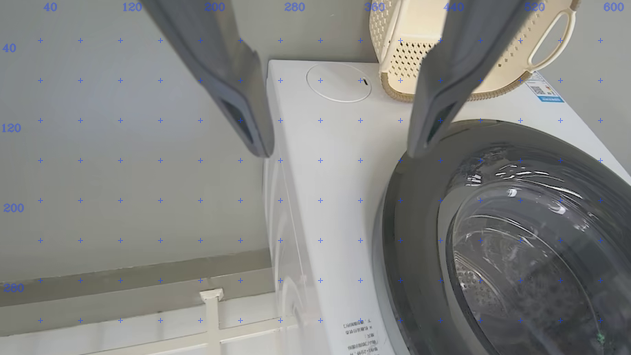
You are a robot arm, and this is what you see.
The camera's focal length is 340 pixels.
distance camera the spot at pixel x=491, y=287 The depth is 39.3 centimeters.
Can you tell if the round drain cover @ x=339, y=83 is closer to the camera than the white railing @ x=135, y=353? yes
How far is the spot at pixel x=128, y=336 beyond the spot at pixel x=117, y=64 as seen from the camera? That's about 55.2 centimeters.
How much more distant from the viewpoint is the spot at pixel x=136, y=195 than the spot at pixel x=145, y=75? About 24.3 centimeters.
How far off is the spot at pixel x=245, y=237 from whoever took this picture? Estimated at 106.8 centimeters.
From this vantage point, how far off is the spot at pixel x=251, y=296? About 115.9 centimeters from the camera.
